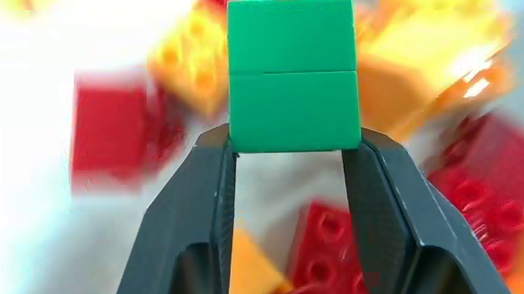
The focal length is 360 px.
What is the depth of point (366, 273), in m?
0.075
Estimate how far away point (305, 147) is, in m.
0.084
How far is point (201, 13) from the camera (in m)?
0.149
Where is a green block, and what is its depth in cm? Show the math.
Location: (301, 111)
Edge pixels: (230, 114), (358, 110)
Span in pixels = sqrt((358 - 230)**2 + (114 - 110)**2) = 128 px
Real span ~ 3.0 cm
Depth = focal length * real span / span in pixels = 360 * 3.0 / 128 = 8.4 cm
